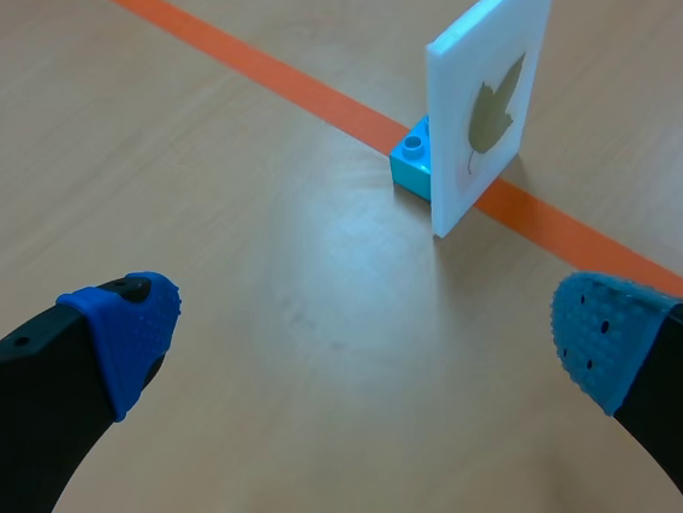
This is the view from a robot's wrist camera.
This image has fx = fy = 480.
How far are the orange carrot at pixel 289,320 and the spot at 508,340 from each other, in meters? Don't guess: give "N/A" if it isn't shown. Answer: N/A
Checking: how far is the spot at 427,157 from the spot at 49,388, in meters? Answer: Roughly 0.170m
